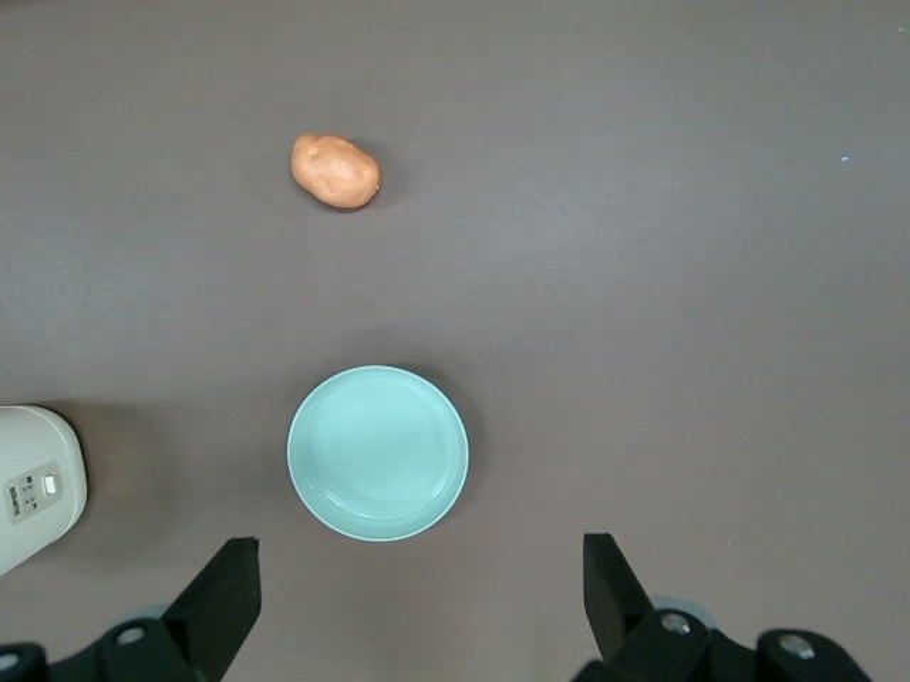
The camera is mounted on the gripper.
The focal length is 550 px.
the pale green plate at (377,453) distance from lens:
621 millimeters.
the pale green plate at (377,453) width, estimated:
200 millimeters.
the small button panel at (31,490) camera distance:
538 millimeters.
